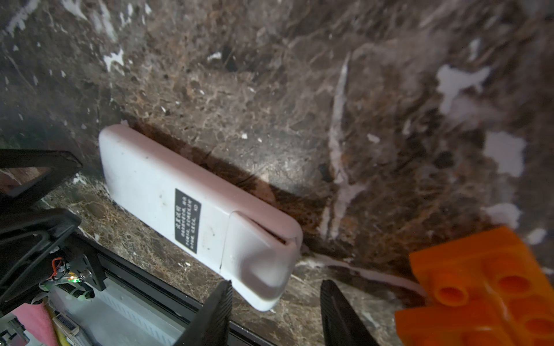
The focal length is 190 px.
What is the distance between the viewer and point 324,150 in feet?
0.265

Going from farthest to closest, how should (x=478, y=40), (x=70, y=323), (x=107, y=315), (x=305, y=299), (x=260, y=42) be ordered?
(x=70, y=323)
(x=107, y=315)
(x=305, y=299)
(x=260, y=42)
(x=478, y=40)

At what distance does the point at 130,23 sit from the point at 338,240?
0.472 ft

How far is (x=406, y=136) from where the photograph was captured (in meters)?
0.068

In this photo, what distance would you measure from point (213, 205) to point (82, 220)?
0.231 metres

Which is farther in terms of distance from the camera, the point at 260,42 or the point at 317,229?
the point at 317,229

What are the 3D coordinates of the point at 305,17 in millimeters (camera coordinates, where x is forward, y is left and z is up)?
(67, -11, 53)

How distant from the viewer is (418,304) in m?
0.089

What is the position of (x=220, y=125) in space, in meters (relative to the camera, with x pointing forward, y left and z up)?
(0.098, 0.028, 0.025)

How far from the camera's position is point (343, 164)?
80 millimetres

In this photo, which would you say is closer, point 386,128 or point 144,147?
point 386,128

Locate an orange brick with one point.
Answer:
(479, 285)

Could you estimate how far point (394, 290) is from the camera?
0.091 m

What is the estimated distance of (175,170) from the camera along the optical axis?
0.329ft

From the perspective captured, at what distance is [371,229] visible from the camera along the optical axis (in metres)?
0.085

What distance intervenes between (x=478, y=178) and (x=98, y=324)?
590 millimetres

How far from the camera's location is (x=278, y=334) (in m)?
0.144
